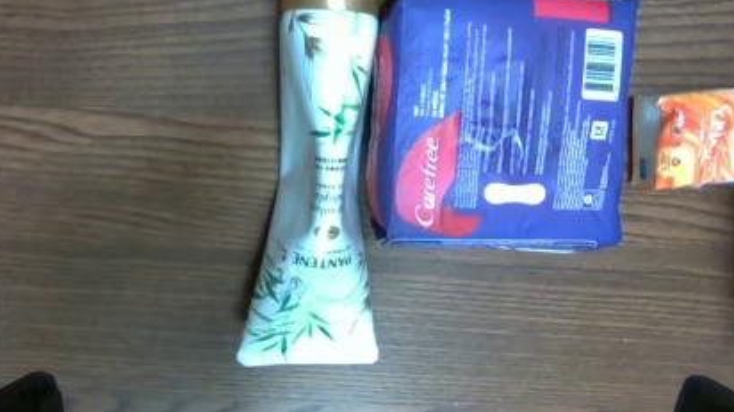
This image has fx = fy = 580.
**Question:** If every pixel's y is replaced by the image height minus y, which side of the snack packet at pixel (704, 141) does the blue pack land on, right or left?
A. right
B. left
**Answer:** B. left

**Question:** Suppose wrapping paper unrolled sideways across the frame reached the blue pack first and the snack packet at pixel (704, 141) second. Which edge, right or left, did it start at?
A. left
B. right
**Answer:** A. left

